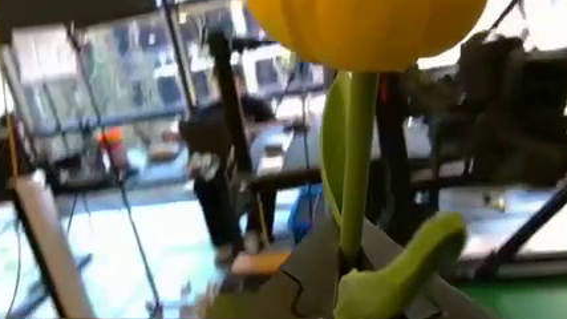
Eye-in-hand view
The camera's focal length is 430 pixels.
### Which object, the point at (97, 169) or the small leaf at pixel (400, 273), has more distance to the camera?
The point at (97, 169)

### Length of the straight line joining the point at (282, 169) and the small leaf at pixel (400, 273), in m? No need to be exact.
1.1 m

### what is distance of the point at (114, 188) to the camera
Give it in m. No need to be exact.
2.3 m

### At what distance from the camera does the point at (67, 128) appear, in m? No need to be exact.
3.6 m

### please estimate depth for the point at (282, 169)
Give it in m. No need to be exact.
1.2 m

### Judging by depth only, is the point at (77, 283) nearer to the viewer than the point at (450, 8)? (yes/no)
No

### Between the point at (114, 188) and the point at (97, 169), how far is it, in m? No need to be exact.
0.3 m

